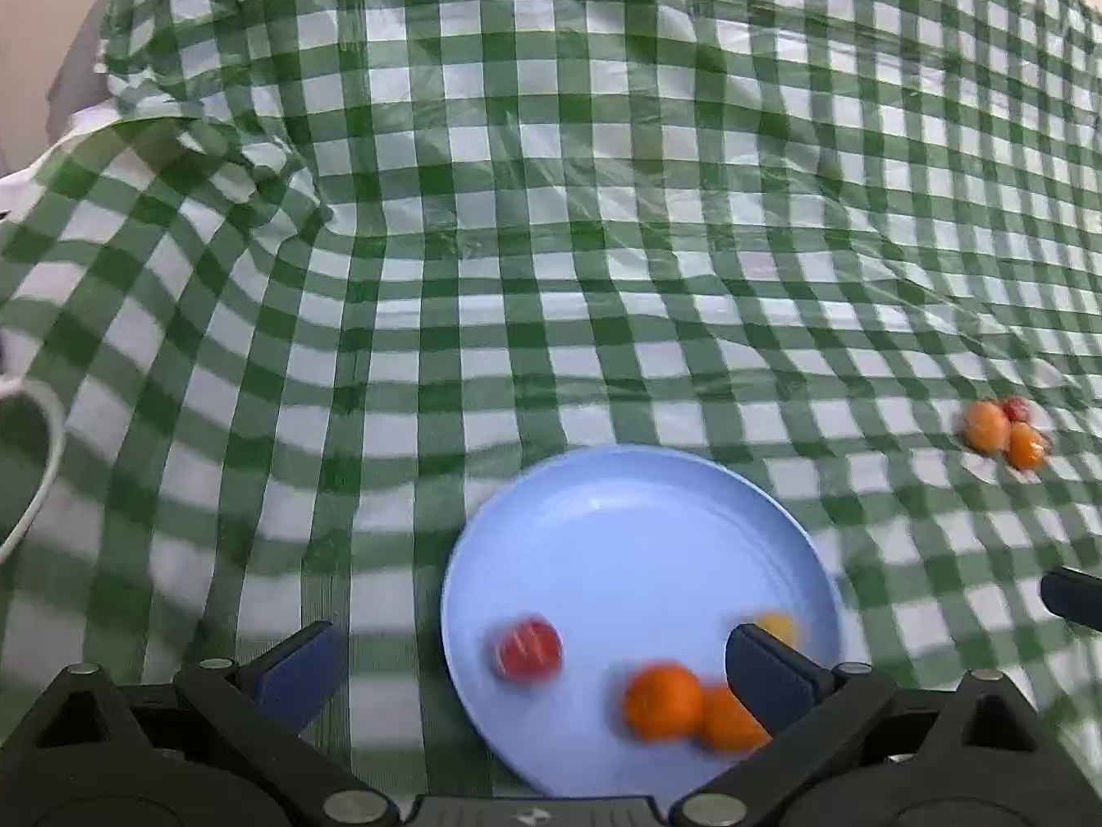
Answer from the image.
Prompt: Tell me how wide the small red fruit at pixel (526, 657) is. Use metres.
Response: 0.030m

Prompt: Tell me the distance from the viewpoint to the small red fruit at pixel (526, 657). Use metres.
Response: 0.265m

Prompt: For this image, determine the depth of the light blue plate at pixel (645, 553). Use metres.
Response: 0.322m

